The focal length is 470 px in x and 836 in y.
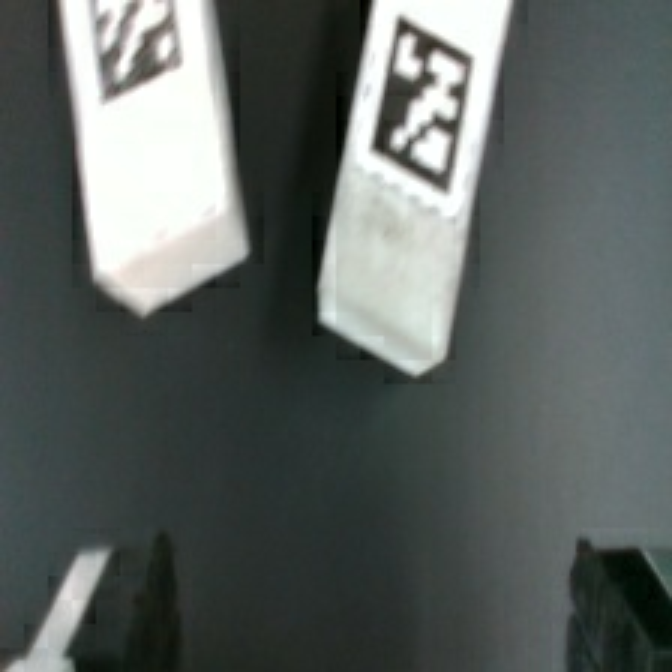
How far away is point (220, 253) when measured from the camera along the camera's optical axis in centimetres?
12.7

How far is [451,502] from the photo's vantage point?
0.136 meters

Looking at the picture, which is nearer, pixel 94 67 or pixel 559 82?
pixel 94 67

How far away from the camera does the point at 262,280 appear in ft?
0.454

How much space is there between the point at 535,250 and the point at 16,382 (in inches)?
5.95

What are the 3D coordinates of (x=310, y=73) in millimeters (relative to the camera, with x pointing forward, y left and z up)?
(143, 9, 44)

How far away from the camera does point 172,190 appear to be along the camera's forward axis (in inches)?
4.25

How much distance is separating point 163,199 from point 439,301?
64 mm

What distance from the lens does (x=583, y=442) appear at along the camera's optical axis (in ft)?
0.456

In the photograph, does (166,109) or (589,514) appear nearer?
(166,109)

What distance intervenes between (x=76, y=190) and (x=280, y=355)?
0.213 feet

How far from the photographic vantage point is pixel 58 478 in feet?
0.431

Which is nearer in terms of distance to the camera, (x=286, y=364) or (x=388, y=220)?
(x=388, y=220)

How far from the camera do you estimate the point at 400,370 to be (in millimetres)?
138

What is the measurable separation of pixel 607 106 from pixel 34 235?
0.564ft

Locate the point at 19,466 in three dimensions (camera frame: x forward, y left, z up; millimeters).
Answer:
(131, 89, -21)

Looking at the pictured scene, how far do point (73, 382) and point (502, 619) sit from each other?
0.126 m

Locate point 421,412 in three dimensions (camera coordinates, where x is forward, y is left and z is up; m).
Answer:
(0.137, -0.023, -0.013)

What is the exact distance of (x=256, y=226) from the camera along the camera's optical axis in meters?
0.139

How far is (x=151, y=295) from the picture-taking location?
0.127m
